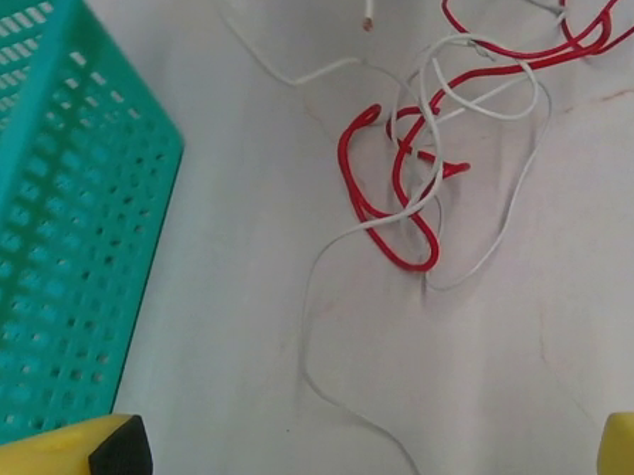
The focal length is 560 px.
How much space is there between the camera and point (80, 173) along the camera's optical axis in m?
0.246

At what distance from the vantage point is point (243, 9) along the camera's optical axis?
34.8 centimetres

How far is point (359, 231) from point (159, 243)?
0.121 metres

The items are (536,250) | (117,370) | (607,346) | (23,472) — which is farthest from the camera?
(117,370)

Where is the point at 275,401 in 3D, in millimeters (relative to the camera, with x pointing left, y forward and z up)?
(17, 231, -68)

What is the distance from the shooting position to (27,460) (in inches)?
3.12

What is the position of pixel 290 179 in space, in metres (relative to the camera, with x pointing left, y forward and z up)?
(0.013, 0.273, 0.028)

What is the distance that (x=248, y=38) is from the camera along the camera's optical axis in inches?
13.15

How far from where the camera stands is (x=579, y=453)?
166 mm

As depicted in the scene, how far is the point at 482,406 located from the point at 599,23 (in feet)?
0.519

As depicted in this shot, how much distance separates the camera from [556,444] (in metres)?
0.170

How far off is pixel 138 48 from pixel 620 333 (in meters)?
0.353

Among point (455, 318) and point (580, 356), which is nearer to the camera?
point (580, 356)

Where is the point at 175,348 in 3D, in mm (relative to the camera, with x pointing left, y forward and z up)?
(67, 272, -53)

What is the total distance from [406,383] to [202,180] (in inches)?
6.43

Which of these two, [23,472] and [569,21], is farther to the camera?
[569,21]

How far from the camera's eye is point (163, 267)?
0.975ft

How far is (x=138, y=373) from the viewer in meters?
0.278

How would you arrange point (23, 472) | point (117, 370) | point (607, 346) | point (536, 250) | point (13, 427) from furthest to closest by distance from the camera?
point (117, 370) → point (13, 427) → point (536, 250) → point (607, 346) → point (23, 472)

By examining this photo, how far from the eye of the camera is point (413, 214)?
228mm

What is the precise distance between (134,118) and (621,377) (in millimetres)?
239

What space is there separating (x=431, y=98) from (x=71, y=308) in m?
0.181

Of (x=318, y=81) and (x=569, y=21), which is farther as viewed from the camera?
(x=318, y=81)
